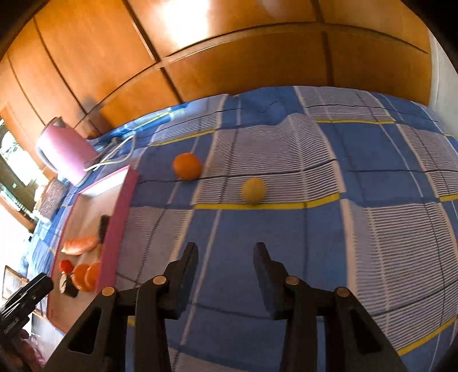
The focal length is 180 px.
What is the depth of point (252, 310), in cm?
12.2
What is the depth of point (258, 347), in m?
0.100
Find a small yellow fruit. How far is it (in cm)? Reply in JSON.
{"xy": [253, 190], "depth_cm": 18.0}
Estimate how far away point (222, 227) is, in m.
0.185
